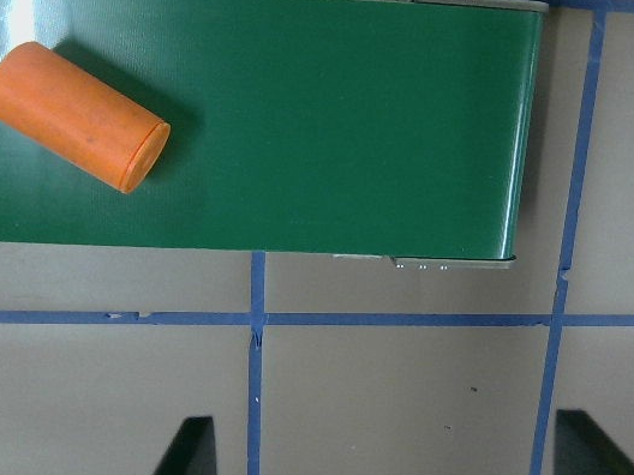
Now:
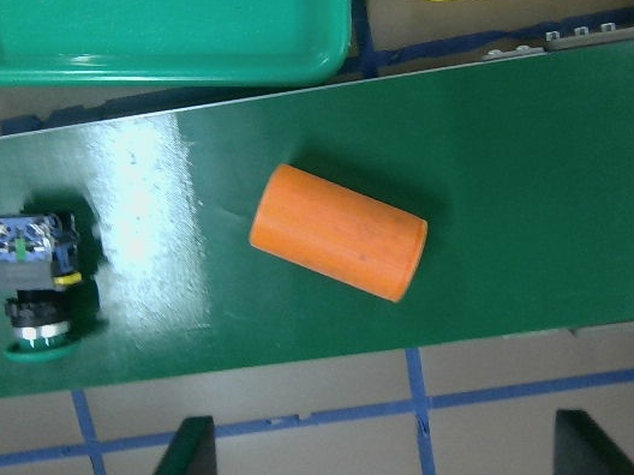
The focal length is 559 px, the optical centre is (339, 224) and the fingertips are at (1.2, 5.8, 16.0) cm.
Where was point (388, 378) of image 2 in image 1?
[231, 289]
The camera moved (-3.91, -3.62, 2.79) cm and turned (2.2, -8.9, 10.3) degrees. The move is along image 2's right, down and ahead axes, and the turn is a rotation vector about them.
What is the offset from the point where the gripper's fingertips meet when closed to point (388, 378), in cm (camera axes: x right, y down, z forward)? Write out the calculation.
In image 1: (231, 289)
Lens distortion: small
Without the rotation = (231, 289) rotated by (-2.2, 8.9, -10.3) degrees = (333, 320)
Parallax in y = 320 − 378 = -58 px
Pixels from centre = 320 − 224 = 96 px
Depth = (focal length × move down − pixels from centre × move ahead) / parallax = (559 × (-3.62) − 96 × 2.79) / (-58) = (-2023.58 − 267.84) / (-58) = -2291.42 / (-58) = 39.5 cm
Right of the camera = (x − centre x) × depth / focal length = (388 − 339) × 39.5 / 559 = 3.5 cm
Down from the camera = (y − centre y) × depth / focal length = (378 − 224) × 39.5 / 559 = 10.9 cm
Offset = (right, down, depth) − fingertips = (3.5, 10.9, 39.5) − (1.2, 5.8, 16.0) = (2.3, 5.1, 23.5) cm
Between the fingers? no
